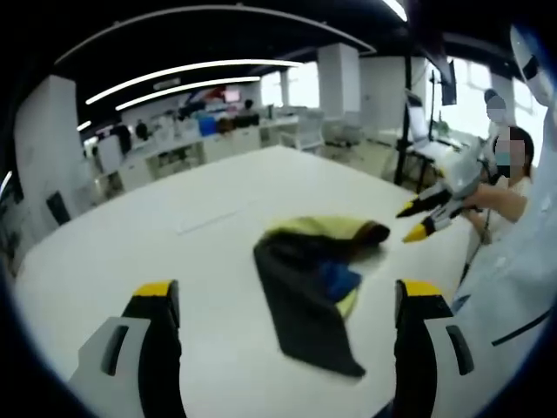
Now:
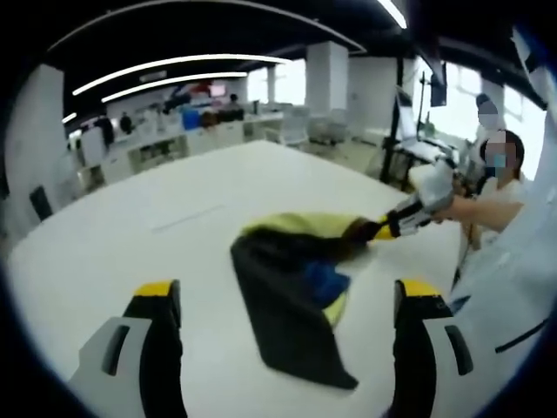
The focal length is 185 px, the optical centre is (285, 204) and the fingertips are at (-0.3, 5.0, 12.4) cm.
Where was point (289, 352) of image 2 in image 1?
[304, 342]
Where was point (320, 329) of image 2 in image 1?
[332, 322]
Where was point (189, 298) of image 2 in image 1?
[209, 297]
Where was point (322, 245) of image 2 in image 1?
[334, 246]
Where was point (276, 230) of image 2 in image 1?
[295, 232]
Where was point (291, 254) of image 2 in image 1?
[306, 255]
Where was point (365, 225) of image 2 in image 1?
[374, 228]
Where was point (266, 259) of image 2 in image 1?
[285, 259]
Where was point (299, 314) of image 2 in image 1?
[314, 309]
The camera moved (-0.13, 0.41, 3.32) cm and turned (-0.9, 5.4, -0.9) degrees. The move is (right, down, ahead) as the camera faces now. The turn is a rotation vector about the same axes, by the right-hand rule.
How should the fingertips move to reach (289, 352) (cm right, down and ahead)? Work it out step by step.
Same point in image 1: (304, 342)
Lens distortion: too large to triangulate
Depth ≈ 18.1 cm
Right of the camera ≈ 0.5 cm
Down from the camera ≈ 18.9 cm
From the fingertips = (right, down, depth) - fingertips = (0.5, 18.9, 18.1) - (-0.3, 5.0, 12.4) = (0.8, 13.9, 5.7) cm
Would the fingertips close on that exact spot? no
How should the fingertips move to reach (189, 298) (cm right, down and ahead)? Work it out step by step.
Same point in image 1: (209, 297)
Lens distortion: too large to triangulate
Depth ≈ 24.9 cm
Right of the camera ≈ -16.0 cm
Down from the camera ≈ 15.6 cm
From the fingertips = (right, down, depth) - fingertips = (-16.0, 15.6, 24.9) - (-0.3, 5.0, 12.4) = (-15.7, 10.6, 12.5) cm
Would the fingertips close on that exact spot? no
